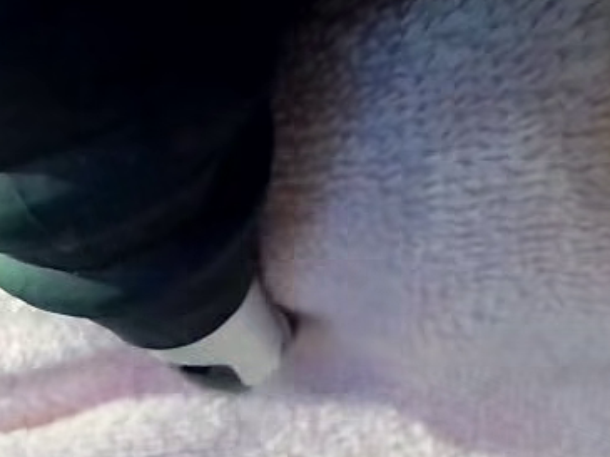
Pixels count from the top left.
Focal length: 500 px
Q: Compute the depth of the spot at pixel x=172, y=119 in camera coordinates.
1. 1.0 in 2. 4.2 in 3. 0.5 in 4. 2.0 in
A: 4.
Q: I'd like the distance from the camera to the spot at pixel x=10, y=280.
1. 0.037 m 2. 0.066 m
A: 2.
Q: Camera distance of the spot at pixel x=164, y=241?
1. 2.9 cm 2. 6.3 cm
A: 2.
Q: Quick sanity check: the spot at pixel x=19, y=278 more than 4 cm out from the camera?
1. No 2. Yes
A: 2.
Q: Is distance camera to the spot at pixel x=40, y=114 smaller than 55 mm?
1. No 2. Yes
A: 2.
